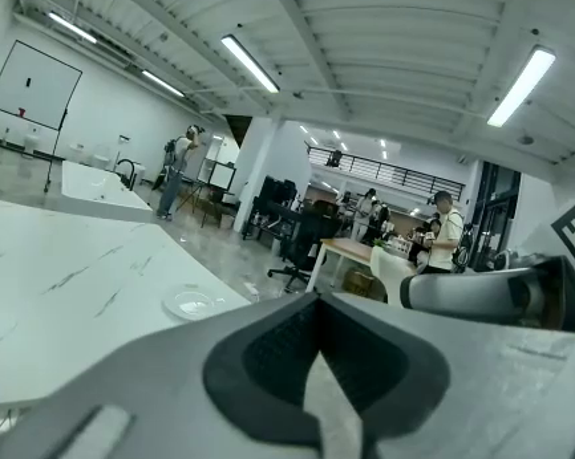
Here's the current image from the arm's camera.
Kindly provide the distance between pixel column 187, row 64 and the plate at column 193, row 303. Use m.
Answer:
4.822 m
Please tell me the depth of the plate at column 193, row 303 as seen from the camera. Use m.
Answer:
0.500 m
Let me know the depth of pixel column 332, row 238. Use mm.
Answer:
2420 mm
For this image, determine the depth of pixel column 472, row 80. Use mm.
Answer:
1223 mm
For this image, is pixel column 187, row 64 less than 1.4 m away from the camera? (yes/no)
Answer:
no
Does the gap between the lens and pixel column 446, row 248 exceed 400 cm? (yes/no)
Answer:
no
